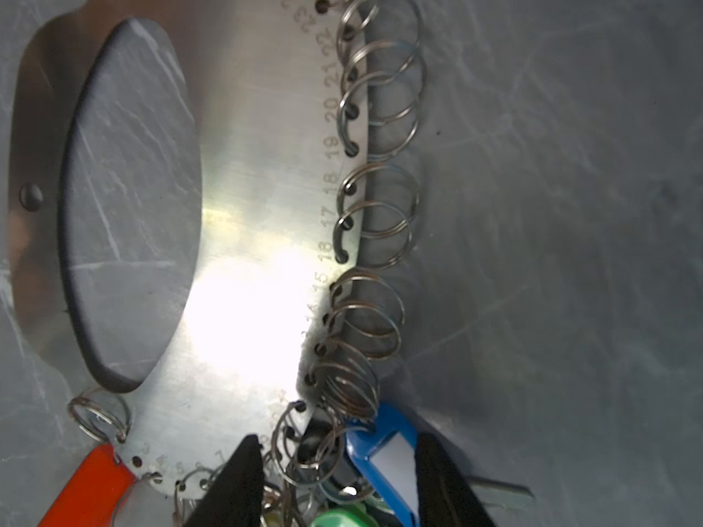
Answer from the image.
Is the red tag at pixel (x=77, y=510) lost if only the left half of the frame is kept?
No
Should the camera swing left or right to carry the red tag at pixel (x=77, y=510) away from the centre of the view?
Right
